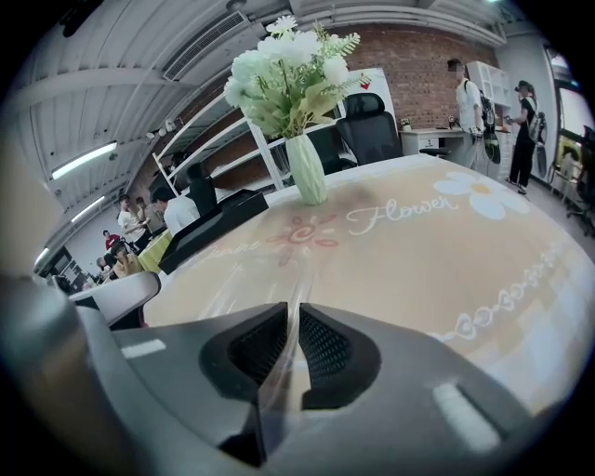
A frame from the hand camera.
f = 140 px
I'm wondering how far the pale green vase at 306,169 is from pixel 350,162. Reply in plain English.
=> The 3D distance between pixel 350,162 and the pale green vase at 306,169 comes to 1062mm.
Length of the straight line joining pixel 410,278 and pixel 398,230? Reply in plain English.
=> distance from pixel 410,278 to pixel 398,230 is roughly 66mm
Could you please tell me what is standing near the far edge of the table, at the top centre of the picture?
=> It is a pale green vase holding white flowers and greenery.
I want the depth gap: how far behind pixel 367,303 is the pale green vase at 306,169? Reply in plain English.
=> How much farther the pale green vase at 306,169 is than pixel 367,303 from the camera: 124mm.
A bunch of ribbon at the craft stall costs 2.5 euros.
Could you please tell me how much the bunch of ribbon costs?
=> 2.5 euros
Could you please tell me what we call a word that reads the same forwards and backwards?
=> A palindrome
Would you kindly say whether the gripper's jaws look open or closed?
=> Almost closed
Farther one, pixel 337,210 or pixel 406,122? Reply in plain English.
=> Seen from the camera, of pixel 337,210 and pixel 406,122 the further one is pixel 406,122.
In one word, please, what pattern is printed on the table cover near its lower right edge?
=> Checked
